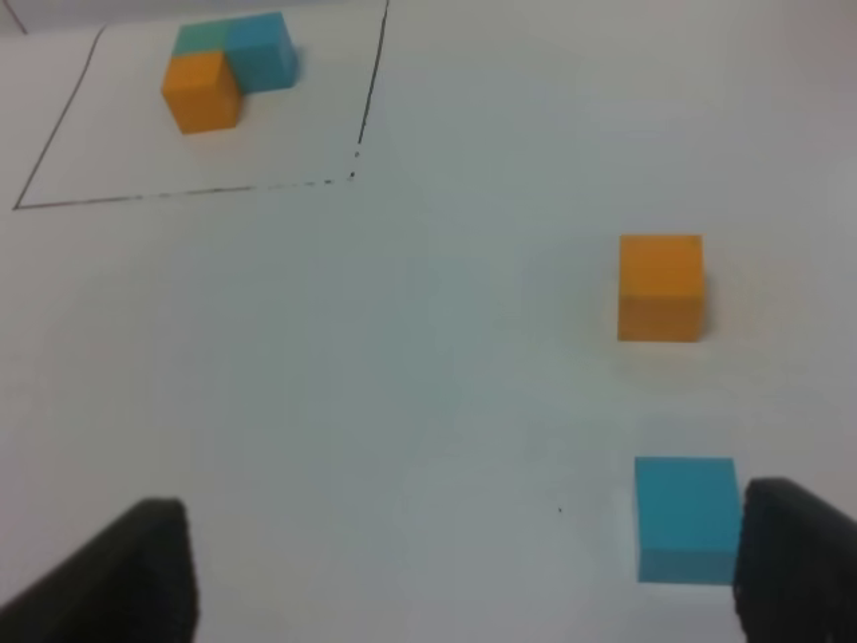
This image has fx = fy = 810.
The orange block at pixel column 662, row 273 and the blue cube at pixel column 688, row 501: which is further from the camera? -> The orange block
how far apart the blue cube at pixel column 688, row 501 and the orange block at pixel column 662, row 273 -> 11.1 cm
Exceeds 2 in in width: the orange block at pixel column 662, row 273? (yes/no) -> No
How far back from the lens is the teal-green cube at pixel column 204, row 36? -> 54.3 cm
